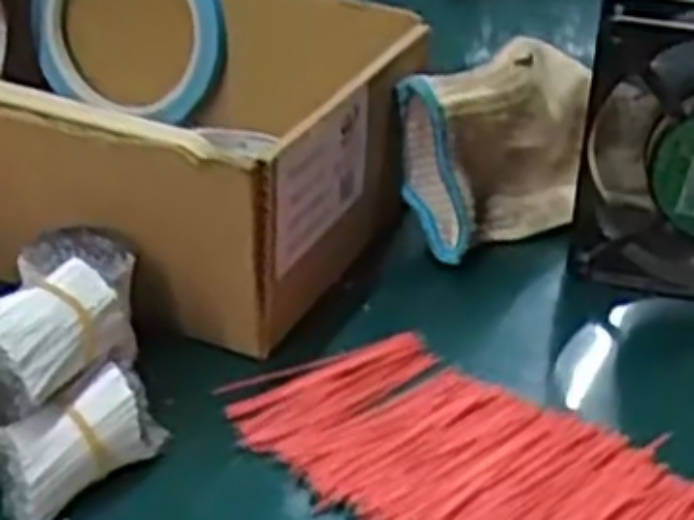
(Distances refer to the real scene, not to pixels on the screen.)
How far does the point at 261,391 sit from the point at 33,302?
92 millimetres

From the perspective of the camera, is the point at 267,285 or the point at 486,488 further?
the point at 267,285

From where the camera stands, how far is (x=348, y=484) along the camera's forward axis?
15.33 inches

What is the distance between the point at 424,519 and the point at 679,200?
0.183 meters

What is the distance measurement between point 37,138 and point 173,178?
56 mm

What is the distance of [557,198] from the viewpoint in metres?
0.539

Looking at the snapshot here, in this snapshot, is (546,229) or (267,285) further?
(546,229)

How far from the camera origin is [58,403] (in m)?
0.387

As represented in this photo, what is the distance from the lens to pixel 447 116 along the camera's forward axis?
0.504 meters

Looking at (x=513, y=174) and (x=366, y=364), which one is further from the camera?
(x=513, y=174)

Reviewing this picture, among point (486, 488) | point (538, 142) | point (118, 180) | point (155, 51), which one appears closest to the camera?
point (486, 488)

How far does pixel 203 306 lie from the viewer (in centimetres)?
46.2

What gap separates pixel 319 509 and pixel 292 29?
0.274 meters

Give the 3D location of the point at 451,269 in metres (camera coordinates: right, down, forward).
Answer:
(0.045, 0.004, 0.520)

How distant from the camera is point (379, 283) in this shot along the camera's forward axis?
19.97 inches

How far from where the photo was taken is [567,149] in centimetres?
57.1

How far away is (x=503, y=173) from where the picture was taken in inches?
21.83

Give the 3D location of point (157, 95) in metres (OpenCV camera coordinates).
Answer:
(-0.093, -0.082, 0.616)

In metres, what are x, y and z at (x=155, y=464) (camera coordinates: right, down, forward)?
(-0.060, 0.065, 0.401)

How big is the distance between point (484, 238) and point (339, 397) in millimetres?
138

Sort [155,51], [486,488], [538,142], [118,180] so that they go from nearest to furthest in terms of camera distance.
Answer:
[486,488], [118,180], [538,142], [155,51]

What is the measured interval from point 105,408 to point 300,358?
0.296ft

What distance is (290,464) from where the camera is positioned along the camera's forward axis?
15.85 inches
